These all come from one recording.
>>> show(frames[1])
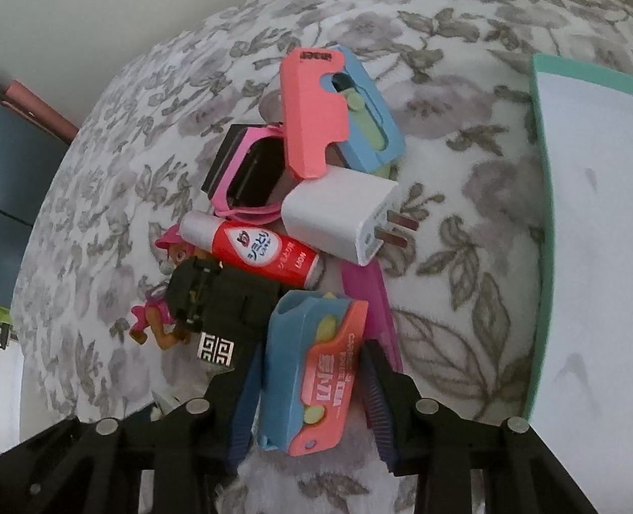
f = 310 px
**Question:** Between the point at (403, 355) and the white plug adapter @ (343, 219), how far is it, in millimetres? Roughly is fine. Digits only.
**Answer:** 67

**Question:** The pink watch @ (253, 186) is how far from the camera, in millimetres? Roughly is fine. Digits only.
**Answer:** 181

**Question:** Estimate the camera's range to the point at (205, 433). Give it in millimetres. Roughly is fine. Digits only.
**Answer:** 70

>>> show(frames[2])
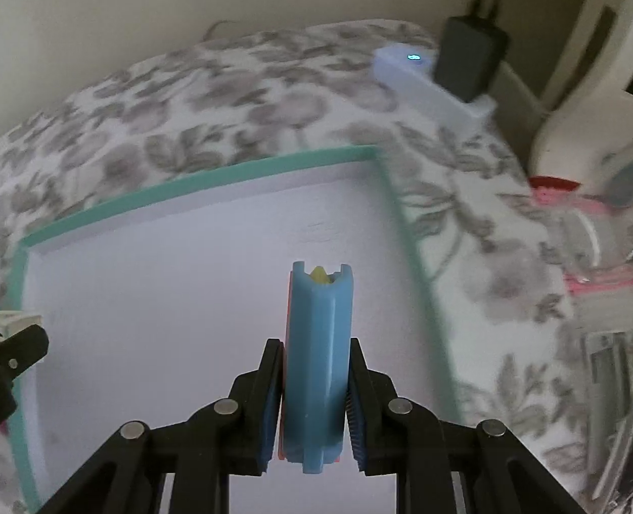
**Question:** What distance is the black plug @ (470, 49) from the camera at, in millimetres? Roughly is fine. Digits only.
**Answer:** 168

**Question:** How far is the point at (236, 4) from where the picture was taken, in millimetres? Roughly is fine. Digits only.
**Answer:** 298

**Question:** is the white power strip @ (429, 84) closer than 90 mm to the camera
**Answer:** no

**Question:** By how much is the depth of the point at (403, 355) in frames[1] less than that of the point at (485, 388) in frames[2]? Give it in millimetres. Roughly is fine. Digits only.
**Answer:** 23

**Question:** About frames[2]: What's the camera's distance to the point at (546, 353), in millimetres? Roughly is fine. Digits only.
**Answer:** 161

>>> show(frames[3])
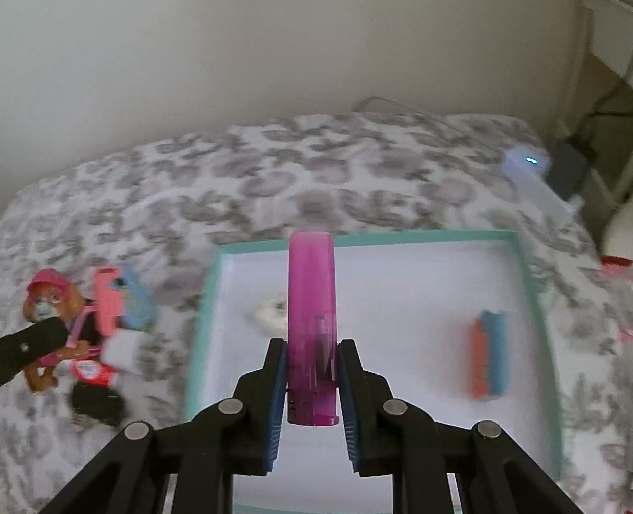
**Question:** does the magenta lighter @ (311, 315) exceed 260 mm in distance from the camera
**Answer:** no

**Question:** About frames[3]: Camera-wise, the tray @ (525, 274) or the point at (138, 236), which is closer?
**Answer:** tray @ (525, 274)

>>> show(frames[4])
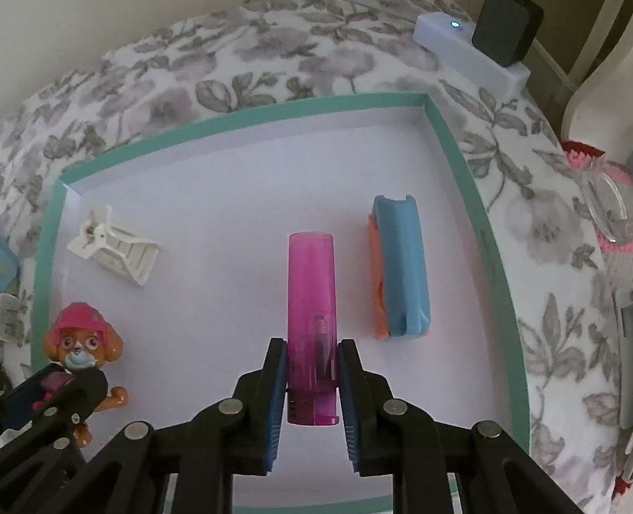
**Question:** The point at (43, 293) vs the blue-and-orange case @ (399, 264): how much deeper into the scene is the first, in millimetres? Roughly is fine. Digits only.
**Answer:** 30

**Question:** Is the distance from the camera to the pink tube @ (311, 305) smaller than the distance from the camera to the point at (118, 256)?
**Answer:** yes

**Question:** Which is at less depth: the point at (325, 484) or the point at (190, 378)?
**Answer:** point at (325, 484)

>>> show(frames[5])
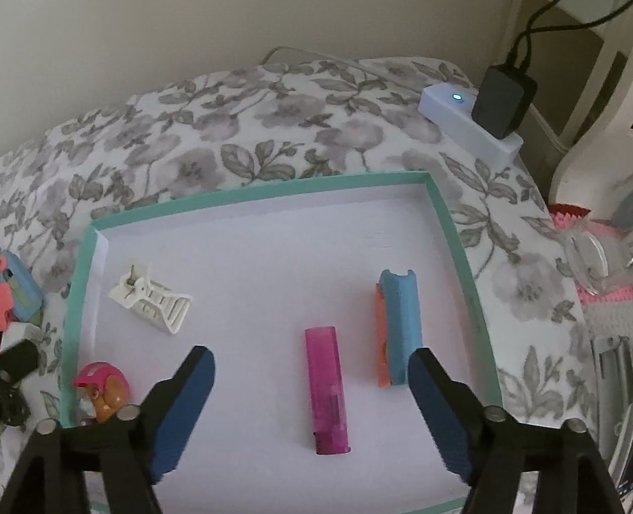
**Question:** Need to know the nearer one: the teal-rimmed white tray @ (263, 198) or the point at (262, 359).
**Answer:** point at (262, 359)

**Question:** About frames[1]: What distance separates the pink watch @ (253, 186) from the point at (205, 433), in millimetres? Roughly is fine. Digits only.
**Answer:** 143

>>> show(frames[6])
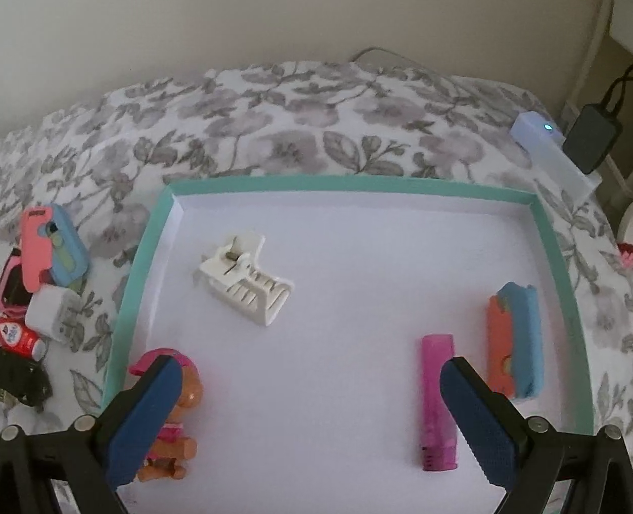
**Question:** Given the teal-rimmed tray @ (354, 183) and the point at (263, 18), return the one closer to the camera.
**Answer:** teal-rimmed tray @ (354, 183)

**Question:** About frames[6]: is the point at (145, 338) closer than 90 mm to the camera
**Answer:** no

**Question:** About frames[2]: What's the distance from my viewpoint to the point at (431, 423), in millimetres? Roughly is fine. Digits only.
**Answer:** 67

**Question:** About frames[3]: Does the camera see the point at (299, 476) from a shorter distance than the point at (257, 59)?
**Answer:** yes

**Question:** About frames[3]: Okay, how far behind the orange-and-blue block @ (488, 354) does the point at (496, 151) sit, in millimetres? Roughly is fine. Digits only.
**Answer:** 170

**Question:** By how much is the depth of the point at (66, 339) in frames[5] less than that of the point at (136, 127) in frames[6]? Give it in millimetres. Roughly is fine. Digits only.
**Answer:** 146

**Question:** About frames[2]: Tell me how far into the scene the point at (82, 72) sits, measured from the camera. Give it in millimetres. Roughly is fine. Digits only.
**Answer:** 306

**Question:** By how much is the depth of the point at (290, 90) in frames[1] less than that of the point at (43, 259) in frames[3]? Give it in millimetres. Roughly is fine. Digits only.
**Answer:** 257

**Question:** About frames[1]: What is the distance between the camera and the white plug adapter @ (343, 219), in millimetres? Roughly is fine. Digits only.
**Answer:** 135

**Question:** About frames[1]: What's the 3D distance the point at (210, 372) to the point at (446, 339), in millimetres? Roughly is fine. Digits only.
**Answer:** 134

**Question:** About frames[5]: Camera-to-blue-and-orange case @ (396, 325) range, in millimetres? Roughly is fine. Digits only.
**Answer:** 162

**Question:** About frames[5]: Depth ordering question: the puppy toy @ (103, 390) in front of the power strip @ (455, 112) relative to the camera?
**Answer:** yes

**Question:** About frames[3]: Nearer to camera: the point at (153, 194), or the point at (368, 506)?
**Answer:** point at (368, 506)

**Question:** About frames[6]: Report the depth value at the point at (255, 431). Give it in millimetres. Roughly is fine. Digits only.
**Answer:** 155

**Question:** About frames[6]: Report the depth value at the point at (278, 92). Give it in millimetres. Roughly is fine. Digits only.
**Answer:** 328

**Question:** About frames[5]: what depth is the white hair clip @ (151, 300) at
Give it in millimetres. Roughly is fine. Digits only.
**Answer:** 179

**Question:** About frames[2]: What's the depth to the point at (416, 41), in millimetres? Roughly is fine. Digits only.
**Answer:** 296

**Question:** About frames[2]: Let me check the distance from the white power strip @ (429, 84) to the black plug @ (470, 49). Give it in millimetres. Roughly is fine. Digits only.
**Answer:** 54

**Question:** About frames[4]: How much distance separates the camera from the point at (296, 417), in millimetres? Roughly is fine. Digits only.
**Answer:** 107

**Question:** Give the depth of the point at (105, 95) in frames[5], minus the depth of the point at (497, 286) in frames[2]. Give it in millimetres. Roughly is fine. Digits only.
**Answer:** 208

